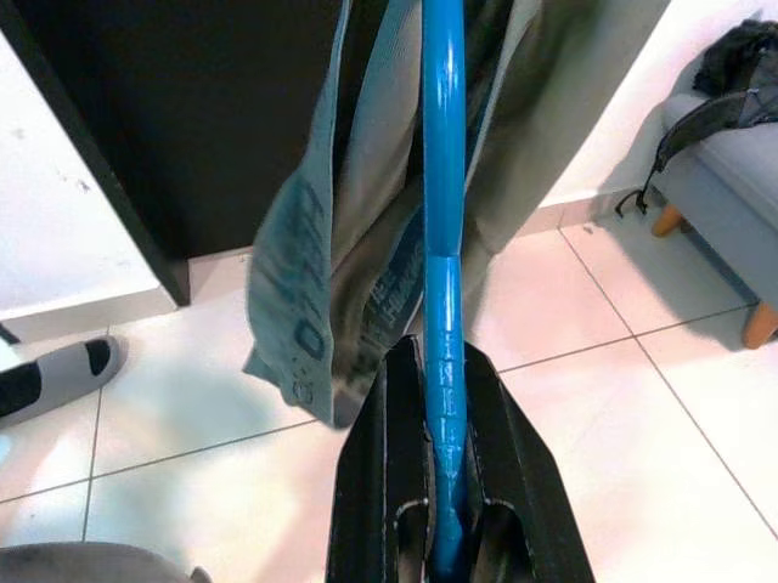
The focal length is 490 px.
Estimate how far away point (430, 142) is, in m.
0.086
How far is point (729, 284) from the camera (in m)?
1.089
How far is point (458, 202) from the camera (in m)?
0.088
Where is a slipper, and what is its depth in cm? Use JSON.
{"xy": [37, 388], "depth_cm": 92.0}
